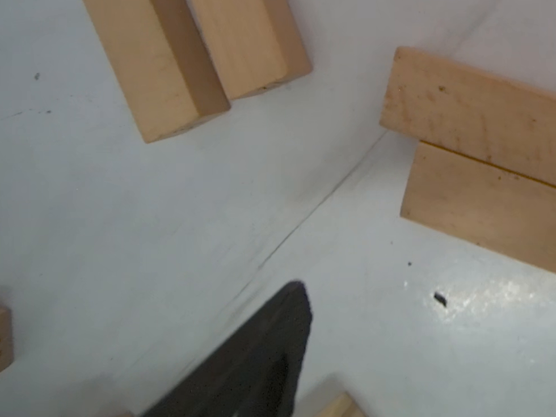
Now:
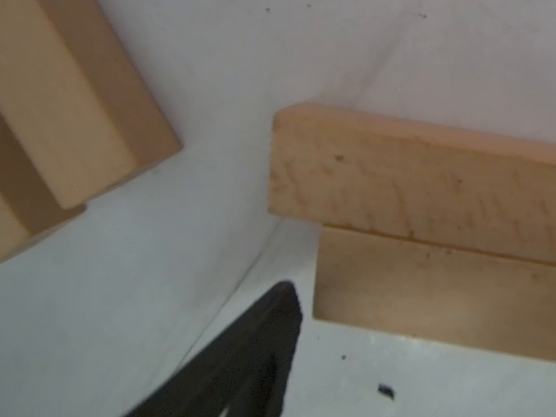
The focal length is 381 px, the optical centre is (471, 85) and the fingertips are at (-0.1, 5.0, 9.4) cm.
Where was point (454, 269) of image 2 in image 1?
[519, 192]
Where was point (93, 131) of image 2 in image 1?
[261, 43]
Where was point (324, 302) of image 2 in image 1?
[411, 204]
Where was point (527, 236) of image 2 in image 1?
out of view
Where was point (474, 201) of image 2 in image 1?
[544, 138]
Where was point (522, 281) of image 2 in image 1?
out of view
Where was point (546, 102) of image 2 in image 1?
out of view
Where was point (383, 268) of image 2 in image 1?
[462, 183]
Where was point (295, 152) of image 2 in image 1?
[409, 79]
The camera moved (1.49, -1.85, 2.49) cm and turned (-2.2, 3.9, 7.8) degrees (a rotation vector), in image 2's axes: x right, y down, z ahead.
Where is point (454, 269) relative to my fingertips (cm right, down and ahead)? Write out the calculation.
In image 1: (519, 192)
Lens distortion: small
Without the rotation = (519, 192) rotated by (2.2, -3.9, -7.8) degrees = (505, 170)
Disparity in y = 170 - 269 = -99 px
Pixels from centre = 170 - 85 = 85 px
Depth = (focal length * move down - pixels from centre * move ahead) / disparity = (381 * (-1.85) - 85 * 2.49) / (-99) = (-704.85 - 211.65) / (-99) = -916.5 / (-99) = 9.3 cm
Right of the camera ~ -0.4 cm
Down from the camera ~ 4.2 cm
From the fingertips = (right, down, depth) - fingertips = (-0.4, 4.2, 9.3) - (-0.1, 5.0, 9.4) = (-0.3, -0.8, -0.1) cm
Between the fingers? yes
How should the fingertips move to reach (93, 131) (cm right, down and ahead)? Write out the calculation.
In image 1: (261, 43)
Lens distortion: small
Without the rotation = (261, 43) rotated by (2.2, -3.9, -7.8) degrees = (220, 58)
Disparity in x = 220 - 93 = 127 px
Pixels from centre = 220 - 471 = -251 px
Depth = (focal length * move right - pixels from centre * move ahead) / disparity = (381 * 1.49 - (-251) * 2.49) / 127 = (567.69 - (-624.99)) / 127 = 1192.68 / 127 = 9.4 cm
Right of the camera = (x - centre x) * depth / focal length = (93 - 471) * 9.4 / 381 = -9.3 cm
Down from the camera = (y - centre y) * depth / focal length = (131 - 85) * 9.4 / 381 = 1.1 cm
From the fingertips = (right, down, depth) - fingertips = (-9.3, 1.1, 9.4) - (-0.1, 5.0, 9.4) = (-9.2, -3.9, 0.0) cm
Between the fingers? no
